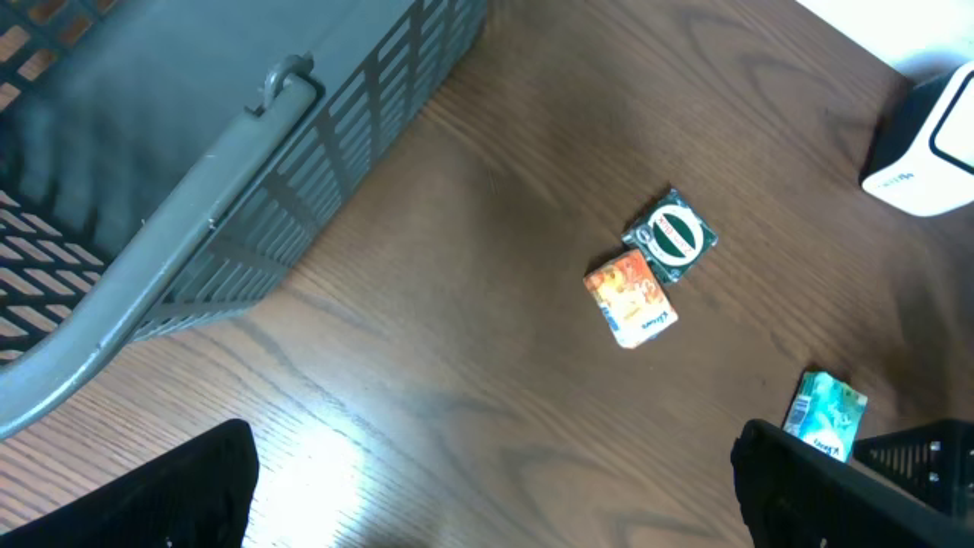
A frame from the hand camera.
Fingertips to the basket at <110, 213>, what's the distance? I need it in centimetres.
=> 44.2
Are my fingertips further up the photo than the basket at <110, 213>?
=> no
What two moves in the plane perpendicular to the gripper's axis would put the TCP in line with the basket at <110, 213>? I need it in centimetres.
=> left 31.1; down 5.9
